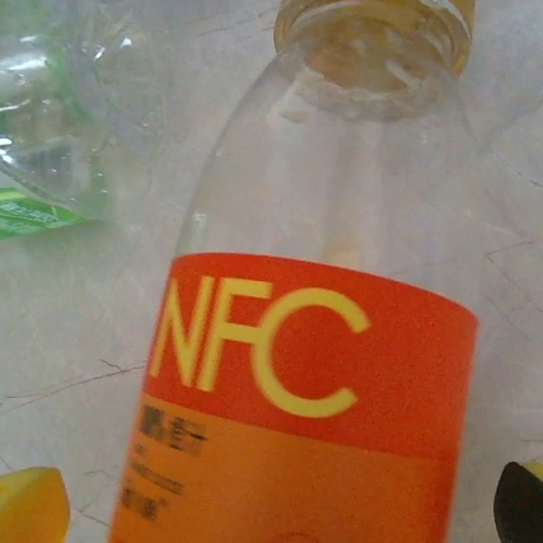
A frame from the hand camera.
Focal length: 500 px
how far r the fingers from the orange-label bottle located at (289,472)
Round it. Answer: approximately 3 centimeters
